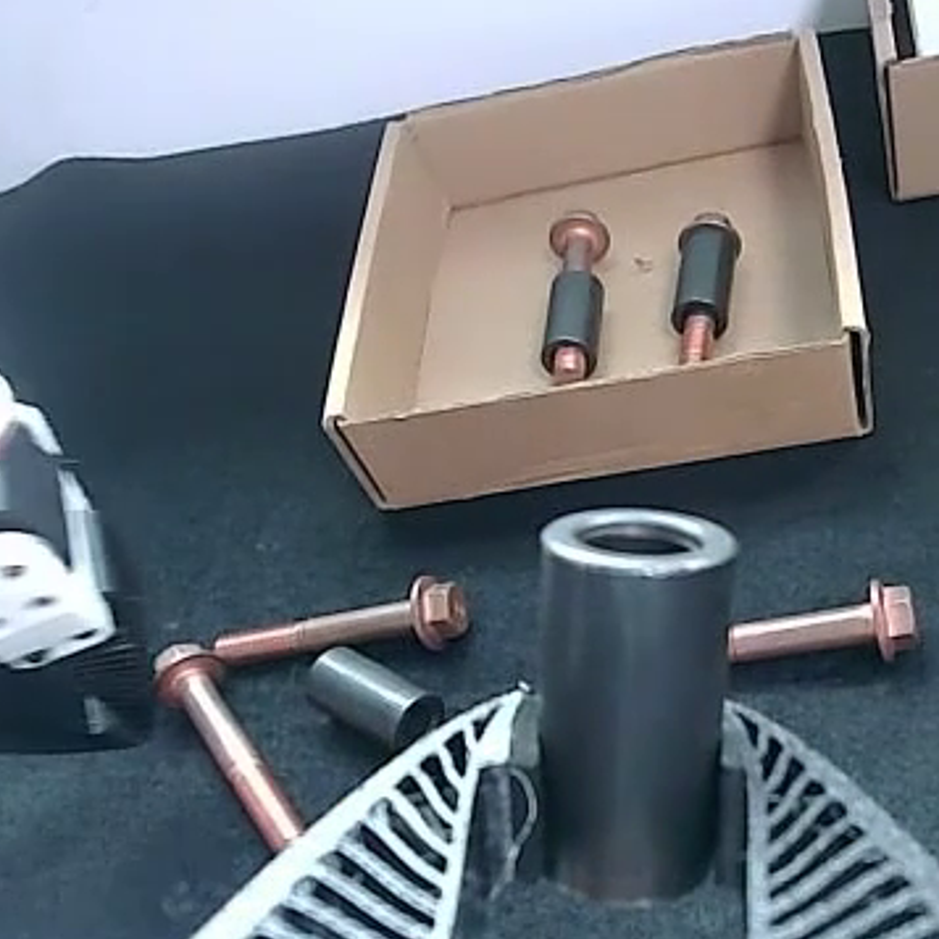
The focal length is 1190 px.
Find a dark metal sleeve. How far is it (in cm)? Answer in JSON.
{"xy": [637, 682], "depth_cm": 11.9}
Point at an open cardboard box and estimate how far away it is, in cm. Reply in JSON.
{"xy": [393, 277], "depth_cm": 39.5}
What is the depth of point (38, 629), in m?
0.245
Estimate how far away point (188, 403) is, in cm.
42.6
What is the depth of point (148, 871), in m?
0.318
